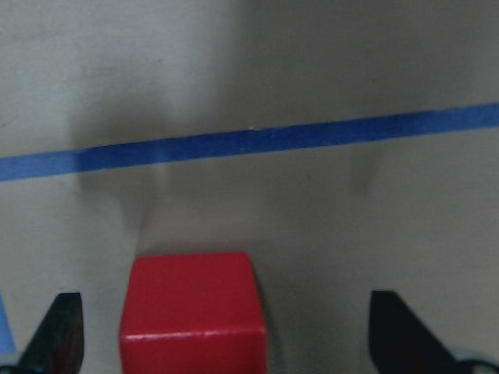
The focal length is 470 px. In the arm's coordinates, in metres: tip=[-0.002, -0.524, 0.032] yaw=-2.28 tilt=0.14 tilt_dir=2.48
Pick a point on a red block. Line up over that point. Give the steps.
Red block: pixel (192, 320)
Where the gripper would land: (225, 267)
Gap right in the image ≈ -0.014 m
Gap up in the image ≈ -0.007 m
Image right, in the arm's axes = (cos(yaw), sin(yaw)) = (cos(-2.28), sin(-2.28)) = (-0.651, -0.759)
Image up, in the arm's axes = (-sin(yaw), cos(yaw)) = (0.759, -0.651)
Move = gap right × image right + gap up × image up = -0.014 × (-0.651, -0.759) + (-0.007) × (0.759, -0.651) = (0.004, 0.015) m
New position = tip + move = (-0.002, -0.524) + (0.004, 0.015) = (0.002, -0.509) m
Distance to move = √(0.004² + 0.015²) = 0.016 m
Lined up already (within 0.02 m)? 0.016 < 0.02, so yes
